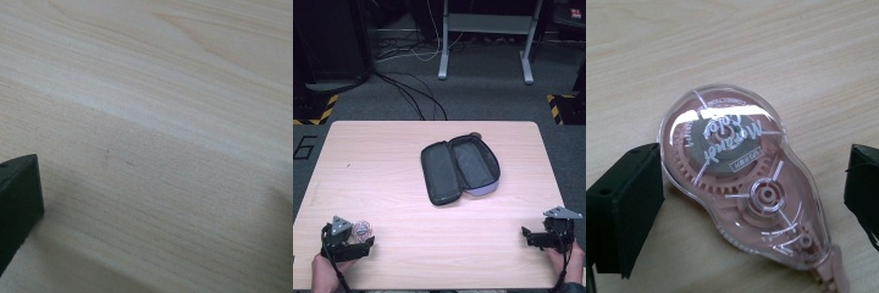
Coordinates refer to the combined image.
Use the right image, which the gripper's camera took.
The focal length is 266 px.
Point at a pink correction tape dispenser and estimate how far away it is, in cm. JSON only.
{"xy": [745, 183], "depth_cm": 9.1}
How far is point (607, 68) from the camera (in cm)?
13.3
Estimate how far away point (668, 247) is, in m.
0.100
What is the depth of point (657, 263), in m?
0.098
